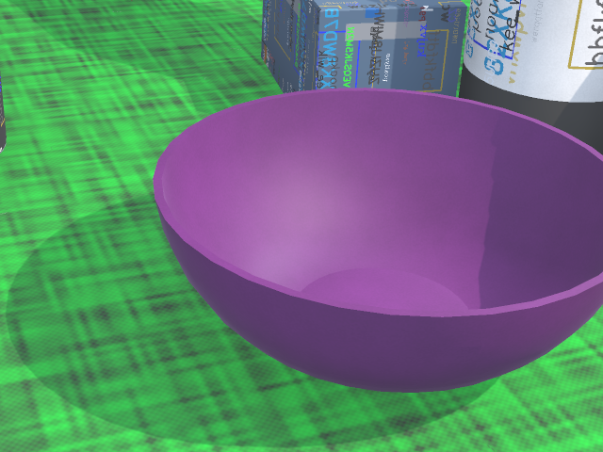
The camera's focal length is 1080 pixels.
Operator: Okay, the box seen at 364,44 versus the bowl seen at 387,234: which one's closer to the camera?
A. the box
B. the bowl
Robot: B. the bowl
Operator: Point 268,362: less than 0.2 m from camera?
A. No
B. Yes
Robot: A. No
Operator: Estimate the camera's range to point 421,206.
A. 0.443 m
B. 0.947 m
C. 2.024 m
Robot: A. 0.443 m
Operator: What's the distance to point 276,123 from the camera position?
A. 0.091 m
B. 0.433 m
C. 0.946 m
D. 0.198 m
Robot: B. 0.433 m
Operator: How far back from the lens is point 267,83?
A. 0.357 m
B. 0.603 m
Robot: B. 0.603 m
Operator: What depth would a depth sensor at the camera report for point 536,32?
A. 0.484 m
B. 0.102 m
C. 0.222 m
D. 1.053 m
Robot: A. 0.484 m
